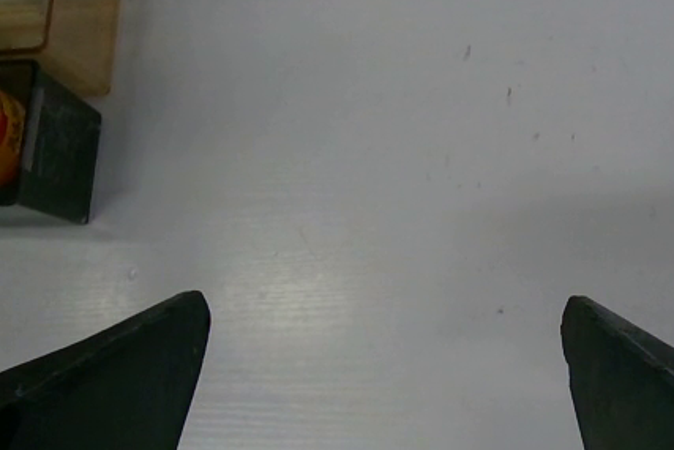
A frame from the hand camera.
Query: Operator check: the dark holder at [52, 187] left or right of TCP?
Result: My answer: left.
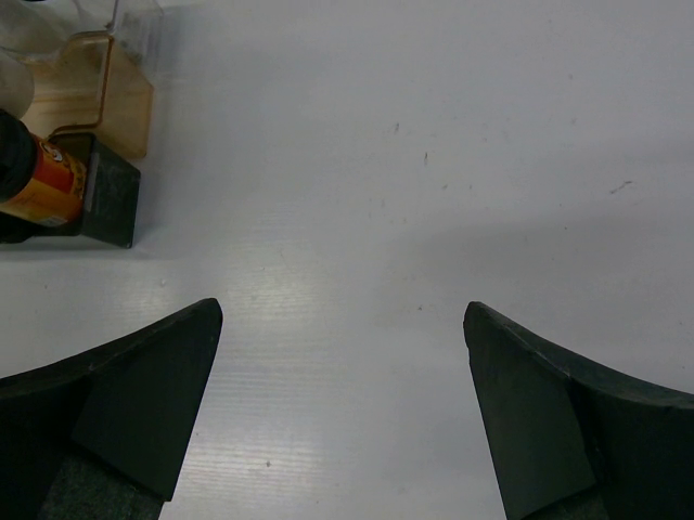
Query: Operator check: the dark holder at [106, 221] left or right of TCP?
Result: My answer: left.
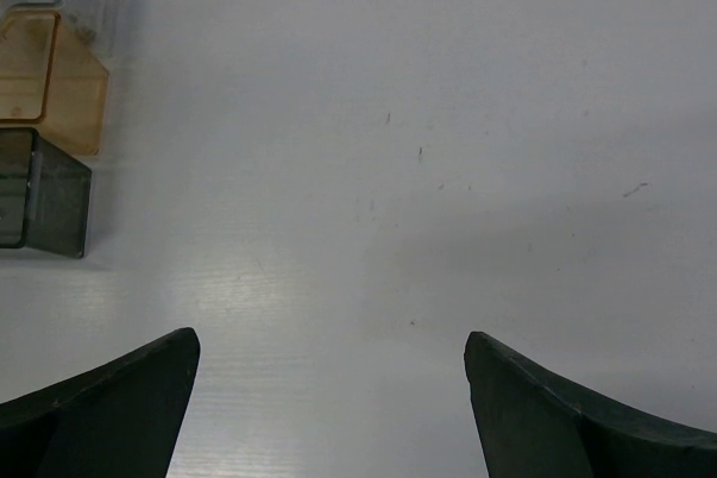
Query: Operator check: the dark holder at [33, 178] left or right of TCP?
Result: My answer: left.
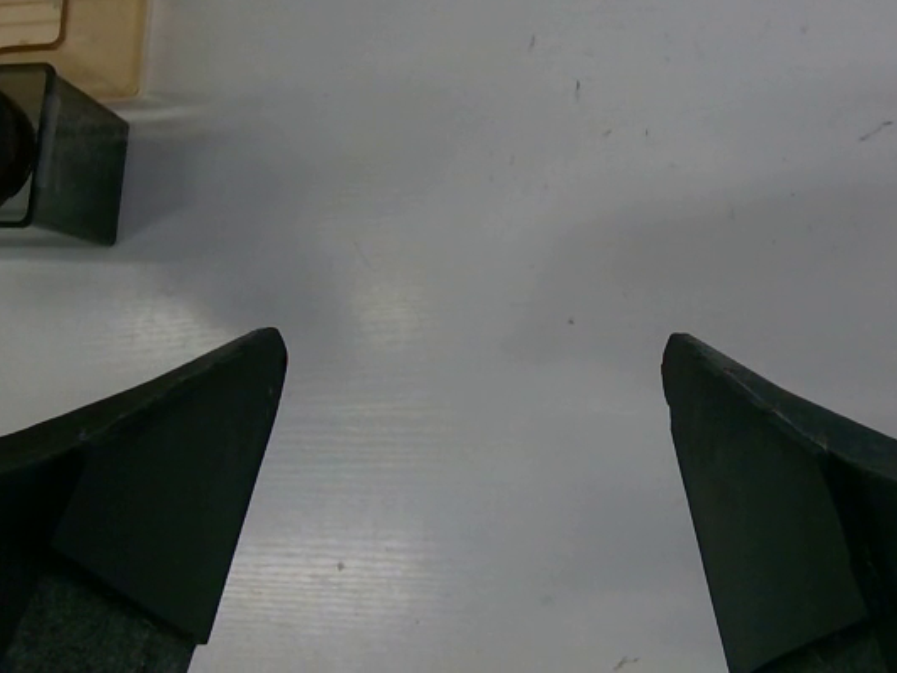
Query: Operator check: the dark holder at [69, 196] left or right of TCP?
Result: My answer: left.
